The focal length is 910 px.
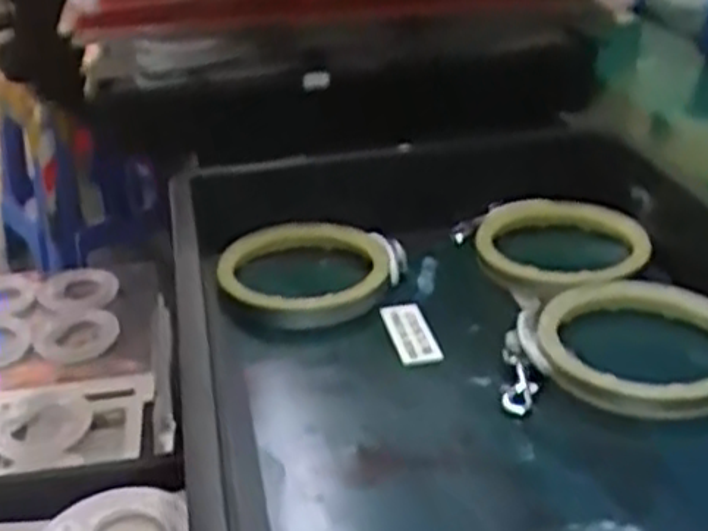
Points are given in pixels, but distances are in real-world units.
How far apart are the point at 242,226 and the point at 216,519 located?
14.65 inches

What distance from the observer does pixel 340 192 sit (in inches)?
26.94

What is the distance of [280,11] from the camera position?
769mm

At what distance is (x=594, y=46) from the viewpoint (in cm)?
92.6

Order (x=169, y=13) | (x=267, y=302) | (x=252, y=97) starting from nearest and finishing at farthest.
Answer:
(x=267, y=302) < (x=169, y=13) < (x=252, y=97)

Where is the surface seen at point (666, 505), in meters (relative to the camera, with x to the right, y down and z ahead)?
(0.157, 0.121, 0.465)

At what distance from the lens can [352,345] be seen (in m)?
0.604

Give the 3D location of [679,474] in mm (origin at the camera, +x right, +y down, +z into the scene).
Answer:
(170, 110, 484)

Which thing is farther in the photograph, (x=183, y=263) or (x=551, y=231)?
(x=551, y=231)

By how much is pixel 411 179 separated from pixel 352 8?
18.5cm

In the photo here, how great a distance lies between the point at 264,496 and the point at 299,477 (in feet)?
0.076

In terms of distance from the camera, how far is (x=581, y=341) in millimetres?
580

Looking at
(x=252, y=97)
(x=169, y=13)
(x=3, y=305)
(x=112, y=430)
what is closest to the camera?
(x=169, y=13)

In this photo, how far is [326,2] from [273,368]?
1.146ft

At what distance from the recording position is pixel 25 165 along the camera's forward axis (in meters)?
2.126

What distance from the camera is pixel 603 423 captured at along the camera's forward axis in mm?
519

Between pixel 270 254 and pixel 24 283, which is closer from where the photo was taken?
pixel 270 254

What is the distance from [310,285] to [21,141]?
1.493 metres

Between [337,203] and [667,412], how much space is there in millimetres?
283

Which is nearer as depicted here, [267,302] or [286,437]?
[286,437]

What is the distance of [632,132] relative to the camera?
175.4 centimetres

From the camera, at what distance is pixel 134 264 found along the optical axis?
162.2 centimetres

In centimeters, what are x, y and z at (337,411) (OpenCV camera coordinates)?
(-1.0, 8.6, 53.4)
